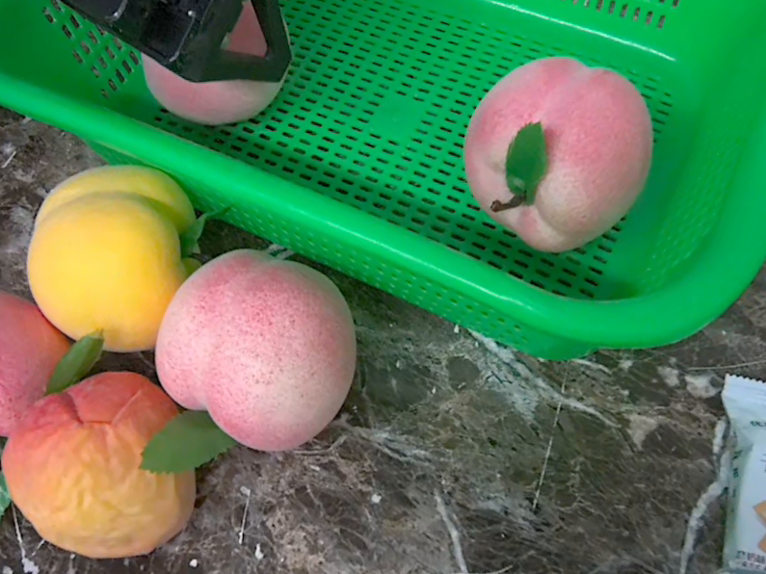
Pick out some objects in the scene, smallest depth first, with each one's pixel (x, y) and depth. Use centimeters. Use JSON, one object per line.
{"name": "wrinkled orange peach", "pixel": [72, 468], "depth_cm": 24.4}
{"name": "pink peach", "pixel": [261, 343], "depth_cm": 24.5}
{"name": "pink peach", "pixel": [598, 128], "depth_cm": 26.4}
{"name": "yellow peach", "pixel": [105, 255], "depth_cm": 27.3}

